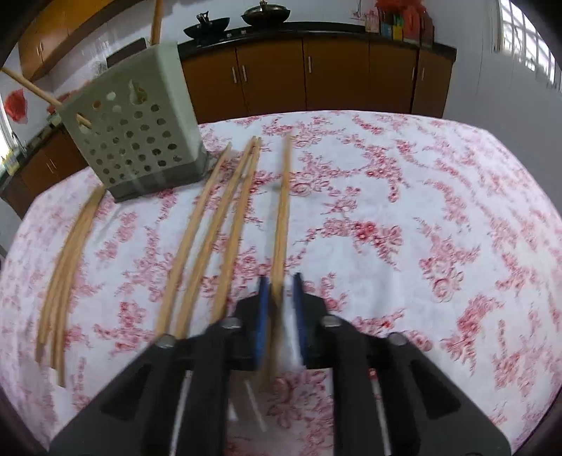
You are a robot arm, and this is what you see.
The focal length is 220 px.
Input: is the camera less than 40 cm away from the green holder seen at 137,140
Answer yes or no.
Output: Yes.
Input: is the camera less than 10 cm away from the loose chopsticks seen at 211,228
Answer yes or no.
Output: No.
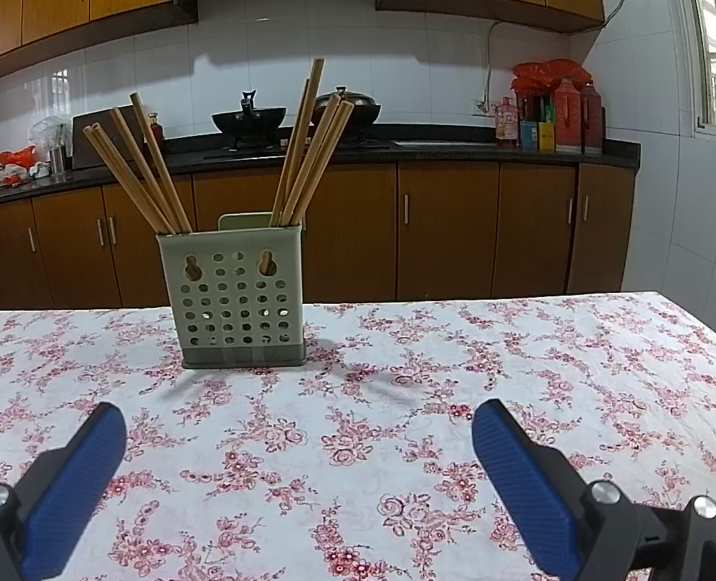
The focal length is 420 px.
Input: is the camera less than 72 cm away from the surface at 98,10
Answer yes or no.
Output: No.
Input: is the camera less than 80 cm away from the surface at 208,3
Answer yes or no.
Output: No.
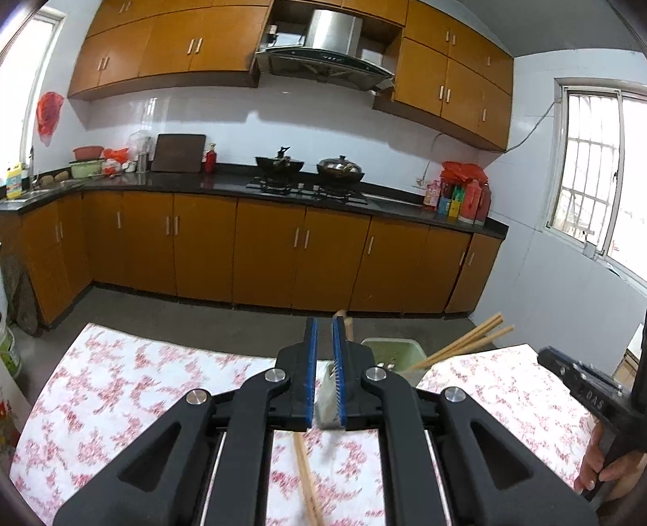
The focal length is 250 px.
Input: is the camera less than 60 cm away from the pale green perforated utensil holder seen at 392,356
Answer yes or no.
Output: Yes.
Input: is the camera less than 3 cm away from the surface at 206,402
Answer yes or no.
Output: No.
